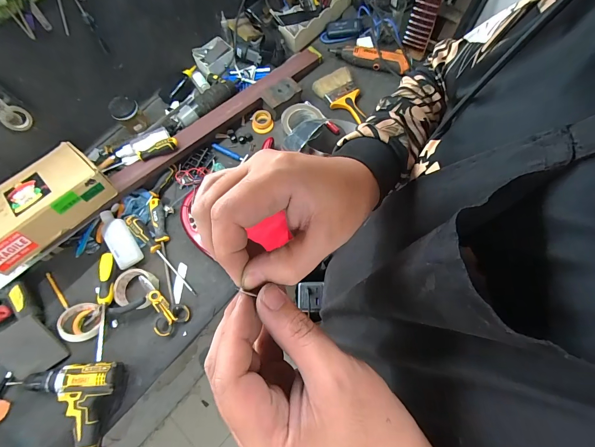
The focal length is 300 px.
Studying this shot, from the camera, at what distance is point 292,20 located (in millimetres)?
918

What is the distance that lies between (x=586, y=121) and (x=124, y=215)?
838 millimetres

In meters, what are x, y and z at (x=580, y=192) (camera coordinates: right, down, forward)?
(0.149, -0.016, 0.159)

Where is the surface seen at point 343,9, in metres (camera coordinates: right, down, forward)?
(0.150, -0.690, 0.976)

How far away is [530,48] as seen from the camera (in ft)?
0.704

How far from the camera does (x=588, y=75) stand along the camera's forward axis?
172 millimetres

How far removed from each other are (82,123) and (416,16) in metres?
0.953

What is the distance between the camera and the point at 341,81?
0.877 m

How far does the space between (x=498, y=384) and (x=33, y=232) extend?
79.2cm

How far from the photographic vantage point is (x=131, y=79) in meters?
0.831

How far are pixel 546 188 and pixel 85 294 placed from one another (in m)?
0.886

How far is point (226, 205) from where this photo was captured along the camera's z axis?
17.9cm

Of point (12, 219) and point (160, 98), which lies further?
point (160, 98)

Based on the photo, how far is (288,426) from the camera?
160 mm

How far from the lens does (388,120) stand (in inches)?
11.73

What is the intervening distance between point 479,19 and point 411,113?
811 mm

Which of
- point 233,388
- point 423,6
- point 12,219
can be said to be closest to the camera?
point 233,388

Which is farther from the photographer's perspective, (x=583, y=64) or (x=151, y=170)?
(x=151, y=170)

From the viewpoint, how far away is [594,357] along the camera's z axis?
14.1cm

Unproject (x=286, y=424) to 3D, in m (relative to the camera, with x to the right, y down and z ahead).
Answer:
(-0.006, 0.107, 0.160)

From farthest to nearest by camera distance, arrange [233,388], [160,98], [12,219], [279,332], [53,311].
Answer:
[160,98], [53,311], [12,219], [279,332], [233,388]

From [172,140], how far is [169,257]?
0.293m
